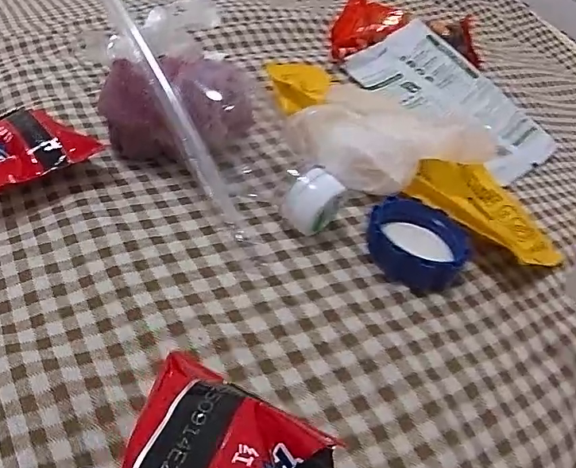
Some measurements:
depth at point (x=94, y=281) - 0.20 m
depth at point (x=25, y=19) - 0.47 m
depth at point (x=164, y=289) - 0.20 m
